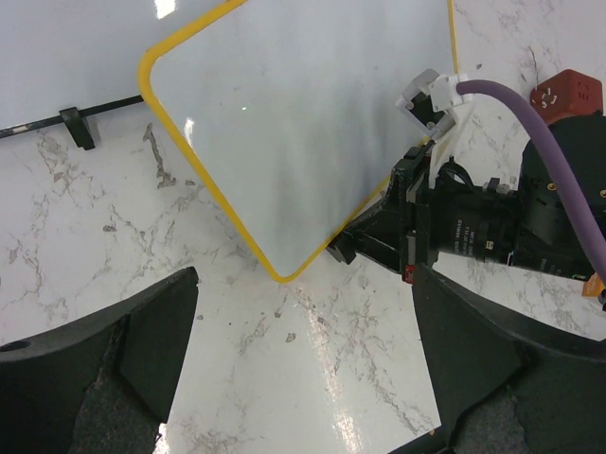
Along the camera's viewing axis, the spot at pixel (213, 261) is 34.3 centimeters out.
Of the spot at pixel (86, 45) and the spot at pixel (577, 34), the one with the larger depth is the spot at pixel (577, 34).
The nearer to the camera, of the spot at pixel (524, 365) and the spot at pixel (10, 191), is the spot at pixel (524, 365).
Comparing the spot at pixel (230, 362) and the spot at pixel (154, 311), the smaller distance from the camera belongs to the spot at pixel (154, 311).
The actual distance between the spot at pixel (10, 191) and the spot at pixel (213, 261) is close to 17.5 centimeters.
